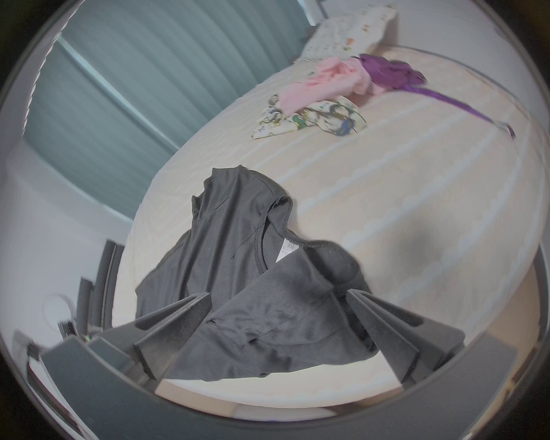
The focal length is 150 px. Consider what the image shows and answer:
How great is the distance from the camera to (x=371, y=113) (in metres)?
0.225

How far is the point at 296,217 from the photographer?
0.683 feet

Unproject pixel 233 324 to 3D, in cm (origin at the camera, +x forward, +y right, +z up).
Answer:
(16.6, -5.3, -13.5)

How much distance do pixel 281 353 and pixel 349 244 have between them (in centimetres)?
14.4

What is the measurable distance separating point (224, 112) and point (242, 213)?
3.268 ft

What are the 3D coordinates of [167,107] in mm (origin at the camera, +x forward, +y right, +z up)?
(996, -1015, 1068)

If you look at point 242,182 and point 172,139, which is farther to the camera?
point 172,139

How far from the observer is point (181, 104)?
103.1 cm

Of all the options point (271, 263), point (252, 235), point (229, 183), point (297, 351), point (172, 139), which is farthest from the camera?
point (172, 139)

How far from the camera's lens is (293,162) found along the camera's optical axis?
263mm

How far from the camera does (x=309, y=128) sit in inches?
11.45

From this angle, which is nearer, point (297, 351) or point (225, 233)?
point (297, 351)

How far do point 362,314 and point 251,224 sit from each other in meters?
0.195

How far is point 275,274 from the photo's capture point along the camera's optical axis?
159mm

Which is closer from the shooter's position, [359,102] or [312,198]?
[312,198]

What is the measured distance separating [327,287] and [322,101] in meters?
0.317

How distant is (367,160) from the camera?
19.0 centimetres

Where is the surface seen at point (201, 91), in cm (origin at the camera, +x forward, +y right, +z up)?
(99.8, -66.5, 117.2)

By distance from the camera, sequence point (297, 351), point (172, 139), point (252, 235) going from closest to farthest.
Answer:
point (297, 351), point (252, 235), point (172, 139)

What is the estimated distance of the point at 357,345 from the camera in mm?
102

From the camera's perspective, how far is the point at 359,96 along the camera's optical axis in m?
0.268

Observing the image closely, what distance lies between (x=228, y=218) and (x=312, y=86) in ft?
1.075

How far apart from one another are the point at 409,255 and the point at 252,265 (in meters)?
0.193
